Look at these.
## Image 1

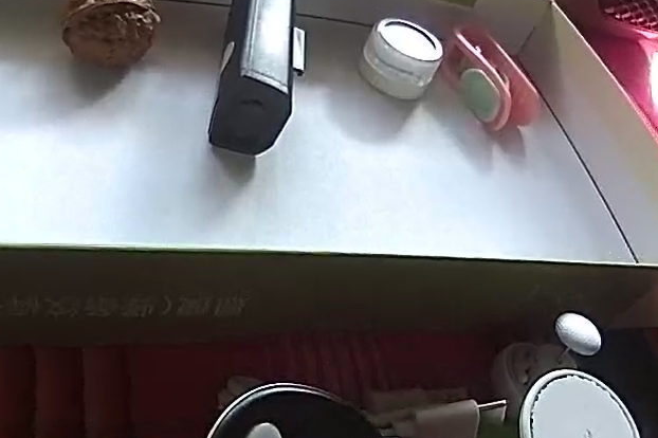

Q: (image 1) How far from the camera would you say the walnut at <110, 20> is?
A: About 0.175 metres.
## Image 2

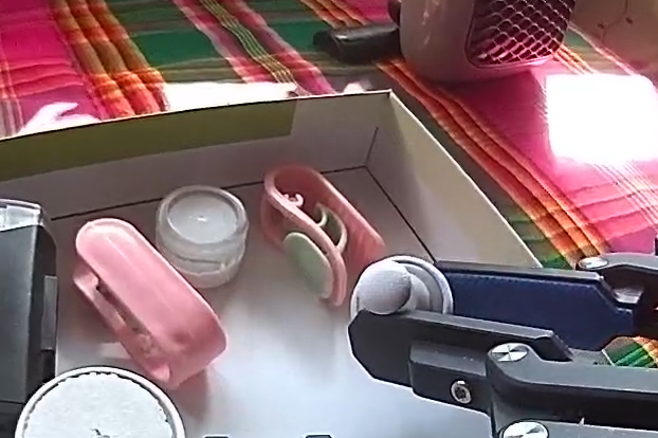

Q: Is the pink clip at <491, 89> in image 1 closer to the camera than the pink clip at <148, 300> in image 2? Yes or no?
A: No.
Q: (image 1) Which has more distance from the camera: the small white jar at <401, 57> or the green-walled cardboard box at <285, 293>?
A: The small white jar.
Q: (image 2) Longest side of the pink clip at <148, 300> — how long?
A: About 0.050 metres.
